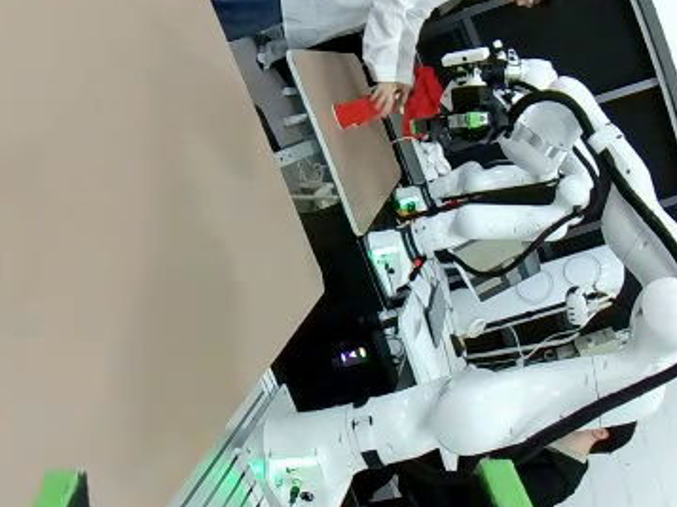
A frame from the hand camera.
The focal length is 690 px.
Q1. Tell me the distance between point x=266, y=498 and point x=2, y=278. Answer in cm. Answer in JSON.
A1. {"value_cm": 68.7}

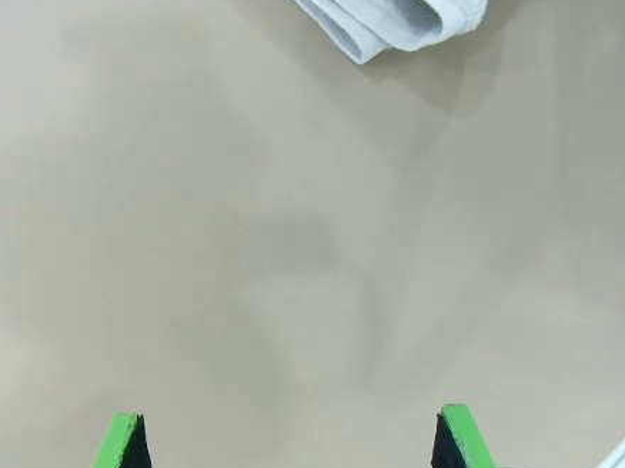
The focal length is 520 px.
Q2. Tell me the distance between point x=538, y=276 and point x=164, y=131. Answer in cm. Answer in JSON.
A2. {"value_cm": 23.1}

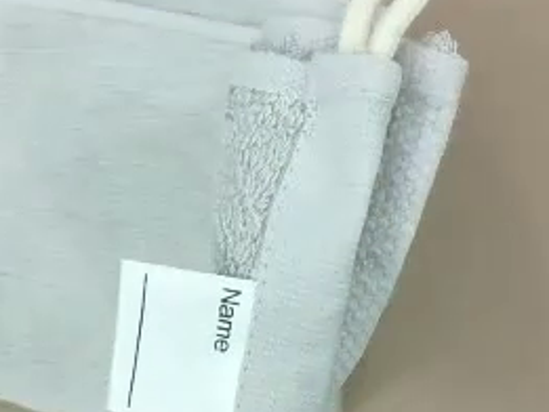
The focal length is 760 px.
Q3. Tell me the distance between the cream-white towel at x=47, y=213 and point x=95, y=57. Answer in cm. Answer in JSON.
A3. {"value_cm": 6.3}

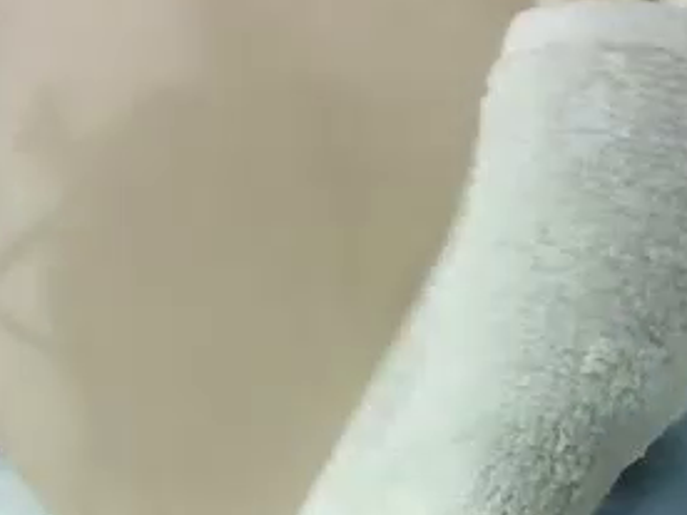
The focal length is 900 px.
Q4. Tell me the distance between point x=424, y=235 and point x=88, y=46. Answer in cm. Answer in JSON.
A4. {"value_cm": 27.5}

